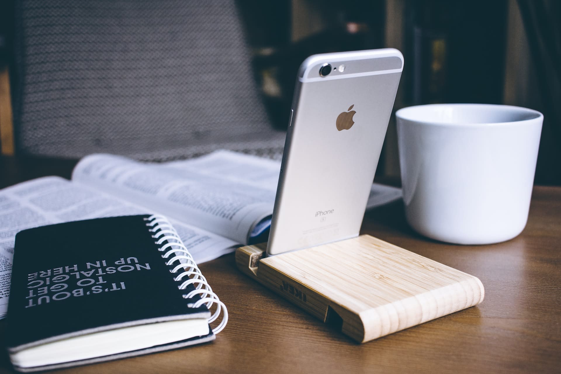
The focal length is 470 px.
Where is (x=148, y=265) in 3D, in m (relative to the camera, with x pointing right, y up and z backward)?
(-0.10, -0.06, -0.36)

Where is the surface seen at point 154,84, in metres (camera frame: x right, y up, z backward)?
(-0.41, 0.33, -1.53)

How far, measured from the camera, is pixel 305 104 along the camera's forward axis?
1.10ft

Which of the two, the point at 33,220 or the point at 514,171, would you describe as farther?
the point at 33,220

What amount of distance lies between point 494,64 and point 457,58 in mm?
148

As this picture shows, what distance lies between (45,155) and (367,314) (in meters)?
1.25

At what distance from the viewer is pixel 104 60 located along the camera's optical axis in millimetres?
1470

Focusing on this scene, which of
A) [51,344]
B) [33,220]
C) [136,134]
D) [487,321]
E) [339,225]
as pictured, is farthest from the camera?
[136,134]

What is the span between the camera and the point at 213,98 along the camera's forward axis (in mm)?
1596

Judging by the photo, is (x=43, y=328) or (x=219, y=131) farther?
(x=219, y=131)

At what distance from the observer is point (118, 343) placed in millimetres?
283

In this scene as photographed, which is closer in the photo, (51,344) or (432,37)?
(51,344)

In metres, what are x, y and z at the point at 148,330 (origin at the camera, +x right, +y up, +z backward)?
(-0.08, -0.09, -0.29)

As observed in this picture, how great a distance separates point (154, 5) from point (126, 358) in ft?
4.91

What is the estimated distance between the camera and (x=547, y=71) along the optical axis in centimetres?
98

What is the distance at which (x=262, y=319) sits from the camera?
1.10 feet

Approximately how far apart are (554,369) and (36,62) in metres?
1.49

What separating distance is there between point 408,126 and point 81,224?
0.33 m

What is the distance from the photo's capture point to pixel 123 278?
1.10ft

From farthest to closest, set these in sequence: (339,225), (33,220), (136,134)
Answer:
1. (136,134)
2. (33,220)
3. (339,225)

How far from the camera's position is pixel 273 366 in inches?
11.0

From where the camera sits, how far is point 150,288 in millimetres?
319

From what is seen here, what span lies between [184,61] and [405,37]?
78cm
